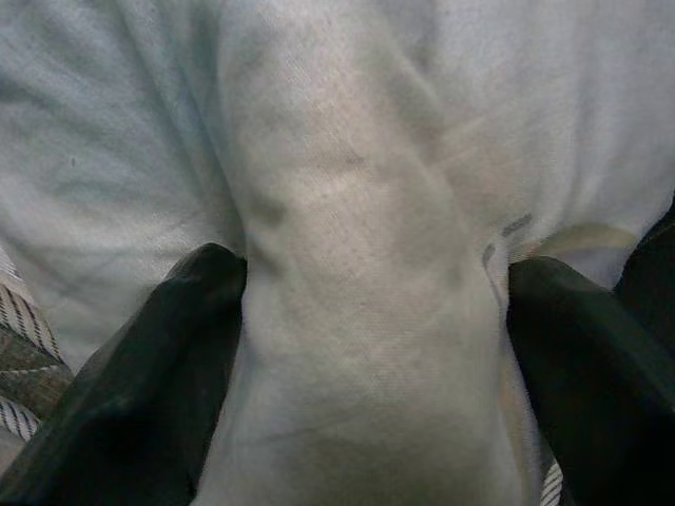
What's the distance to the spot at pixel (451, 257) from the camera position?
a. 4 centimeters
b. 7 centimeters

b.

Find the depth of the spot at pixel (264, 401).
a. 5 centimeters
b. 7 centimeters

b.

is the camera less than 10 centimeters away from the spot at pixel (578, 323)
a. No
b. Yes

b.

Report the depth value at the spot at pixel (420, 226).
a. 7 centimeters
b. 3 centimeters
c. 4 centimeters

a.

